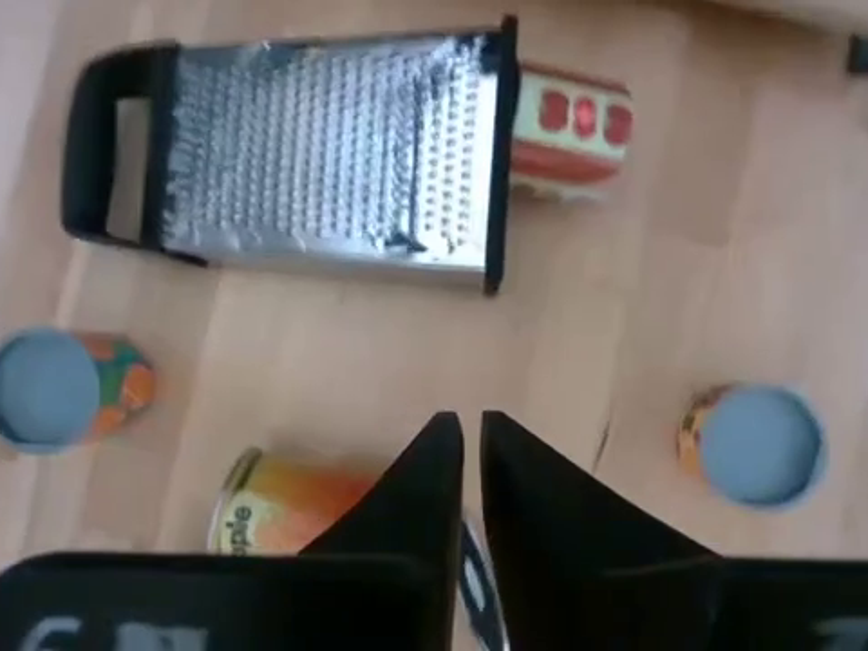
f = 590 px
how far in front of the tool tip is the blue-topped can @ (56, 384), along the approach 6.6 in.
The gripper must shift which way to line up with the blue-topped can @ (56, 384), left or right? Left.
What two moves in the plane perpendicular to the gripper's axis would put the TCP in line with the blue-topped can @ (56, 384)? Left: 7.5 in, down: 2.7 in.
